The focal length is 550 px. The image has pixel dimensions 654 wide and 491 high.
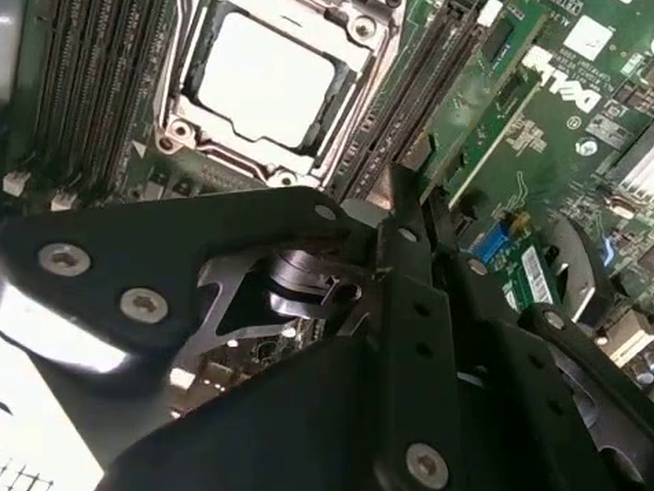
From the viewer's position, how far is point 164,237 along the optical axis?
0.297 ft

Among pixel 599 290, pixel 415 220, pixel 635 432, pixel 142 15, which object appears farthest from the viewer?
pixel 142 15

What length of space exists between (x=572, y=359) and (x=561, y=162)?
0.123m

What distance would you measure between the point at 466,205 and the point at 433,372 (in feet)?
0.509

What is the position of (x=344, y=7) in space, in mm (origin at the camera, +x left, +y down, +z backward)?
(-6, -82, -184)

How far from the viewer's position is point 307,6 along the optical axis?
0.185 m

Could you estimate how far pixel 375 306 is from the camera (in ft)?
0.320

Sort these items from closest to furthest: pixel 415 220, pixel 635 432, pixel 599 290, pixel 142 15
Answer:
pixel 635 432, pixel 415 220, pixel 599 290, pixel 142 15

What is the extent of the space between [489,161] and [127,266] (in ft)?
0.550

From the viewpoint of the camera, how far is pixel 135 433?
0.073 meters

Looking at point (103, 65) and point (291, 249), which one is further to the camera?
point (103, 65)

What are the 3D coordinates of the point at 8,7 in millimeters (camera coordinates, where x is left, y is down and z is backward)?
(115, -86, -201)

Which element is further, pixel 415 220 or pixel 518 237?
pixel 518 237

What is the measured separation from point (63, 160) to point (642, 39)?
9.22 inches

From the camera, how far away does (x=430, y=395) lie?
0.076 meters

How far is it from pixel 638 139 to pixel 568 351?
0.424 ft

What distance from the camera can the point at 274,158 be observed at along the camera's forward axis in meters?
0.221

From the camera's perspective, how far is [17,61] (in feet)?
0.722

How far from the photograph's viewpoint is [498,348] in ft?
0.316

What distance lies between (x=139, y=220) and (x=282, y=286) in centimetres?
3.4

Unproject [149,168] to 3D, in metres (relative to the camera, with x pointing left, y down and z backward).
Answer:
(0.076, -0.033, -0.240)

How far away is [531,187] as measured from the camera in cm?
21.9

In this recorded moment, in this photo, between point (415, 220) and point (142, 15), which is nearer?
point (415, 220)
